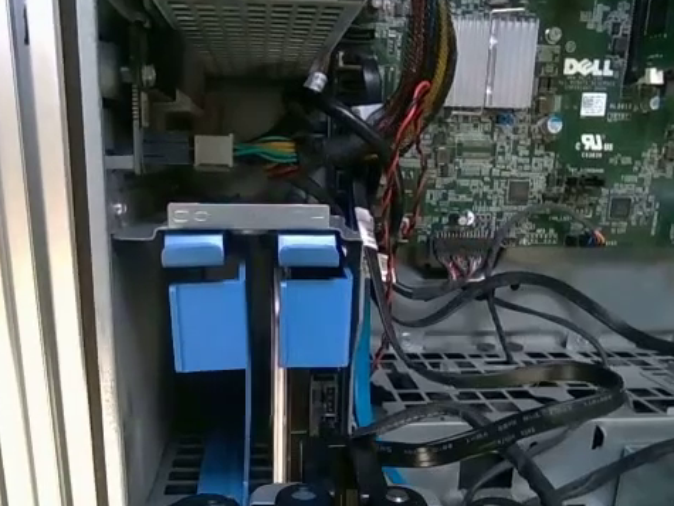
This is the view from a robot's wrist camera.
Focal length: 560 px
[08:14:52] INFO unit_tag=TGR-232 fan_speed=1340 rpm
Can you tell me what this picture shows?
It shows the inside of an open computer case, with a Dell circuit board, two blue plastic brackets in a metal bay, and a tangle of mostly black cables.
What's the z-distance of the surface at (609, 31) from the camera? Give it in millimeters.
Approximately 301 millimetres
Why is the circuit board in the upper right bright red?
It isn't red; the circuit board is green.
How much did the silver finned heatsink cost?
I can't tell what the heatsink cost from a photo.
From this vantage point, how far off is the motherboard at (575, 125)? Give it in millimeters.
Approximately 307 millimetres
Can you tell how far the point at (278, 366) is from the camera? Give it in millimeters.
Approximately 166 millimetres
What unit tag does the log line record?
The log line records the unit tag TGR-232.
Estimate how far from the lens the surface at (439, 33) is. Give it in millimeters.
Approximately 221 millimetres
